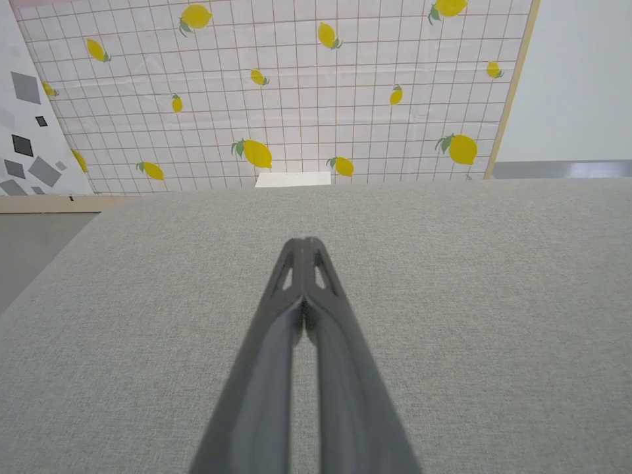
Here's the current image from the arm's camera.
Operator: Please report the distance between the lens and the surface at (149, 35). Tell me briefly.
Robot: Looks like 733 mm.
Operator: Please report the distance between the lens and the surface at (372, 59). Tell me briefly.
Robot: Looks like 780 mm.
Operator: Please report the distance between the lens and the surface at (325, 64). Tell me briefly.
Robot: Looks like 784 mm.
Operator: Please report the distance between the lens and the surface at (241, 213). Tell me briefly.
Robot: Looks like 394 mm.
